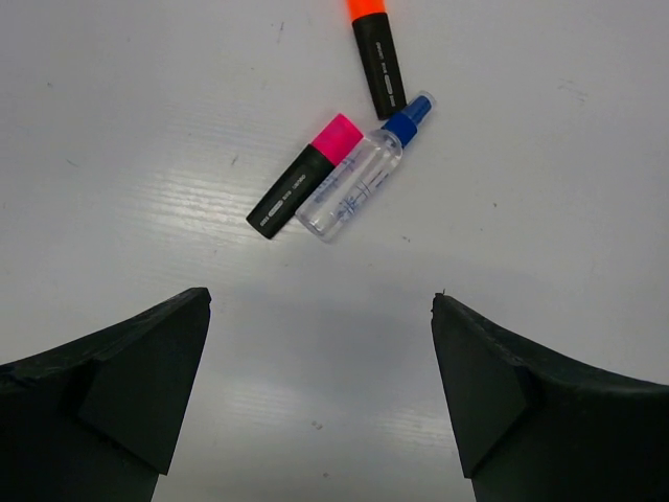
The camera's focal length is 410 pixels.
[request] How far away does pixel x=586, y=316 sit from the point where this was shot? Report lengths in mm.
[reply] Approximately 335 mm.
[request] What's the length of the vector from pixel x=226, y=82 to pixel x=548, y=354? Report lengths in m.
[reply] Just about 0.289 m.
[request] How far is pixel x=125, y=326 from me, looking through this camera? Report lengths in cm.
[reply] Depth: 10.3 cm.
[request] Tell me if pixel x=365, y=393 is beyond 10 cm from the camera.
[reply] yes
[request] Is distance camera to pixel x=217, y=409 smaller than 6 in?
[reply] no
